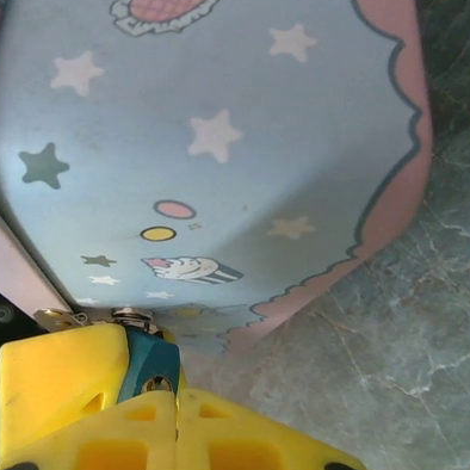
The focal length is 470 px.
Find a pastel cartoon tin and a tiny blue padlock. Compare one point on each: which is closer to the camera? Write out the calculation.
Pastel cartoon tin: at (189, 133), depth ≈ 6.5 cm
Tiny blue padlock: at (148, 365), depth ≈ 11.0 cm
Compare the depths: 6.5 < 11.0
Answer: pastel cartoon tin
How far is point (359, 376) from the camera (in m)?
0.189
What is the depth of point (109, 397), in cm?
11.0
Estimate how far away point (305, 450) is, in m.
0.068
